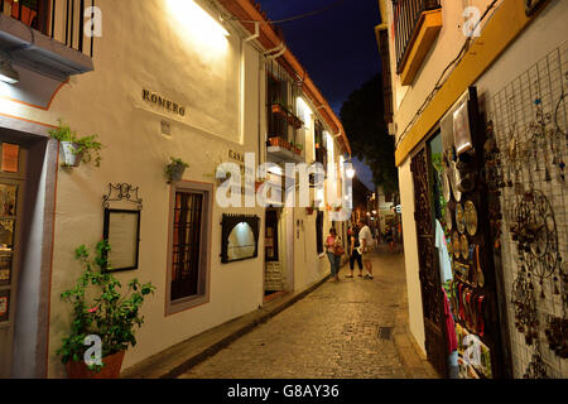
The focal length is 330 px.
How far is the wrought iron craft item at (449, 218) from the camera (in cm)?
325.8
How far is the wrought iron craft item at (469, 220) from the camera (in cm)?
264.1
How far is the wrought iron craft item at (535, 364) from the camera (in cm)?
193.7
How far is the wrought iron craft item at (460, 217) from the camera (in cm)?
289.8
